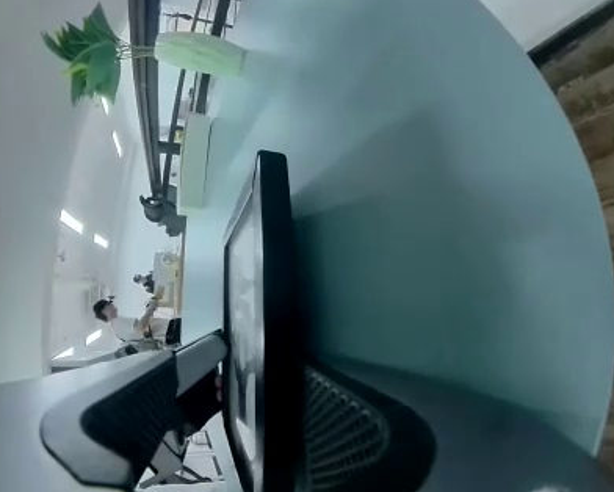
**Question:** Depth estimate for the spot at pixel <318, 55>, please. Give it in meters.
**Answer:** ~0.12 m

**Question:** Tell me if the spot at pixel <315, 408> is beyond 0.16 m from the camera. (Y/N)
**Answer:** N

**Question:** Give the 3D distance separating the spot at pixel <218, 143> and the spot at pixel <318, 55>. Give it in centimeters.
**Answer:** ~33 cm

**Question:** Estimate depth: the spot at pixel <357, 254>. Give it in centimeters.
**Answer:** ~9 cm

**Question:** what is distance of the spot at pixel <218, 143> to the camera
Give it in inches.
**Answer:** ~15 in

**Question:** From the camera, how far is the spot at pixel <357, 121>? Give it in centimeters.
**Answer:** ~9 cm

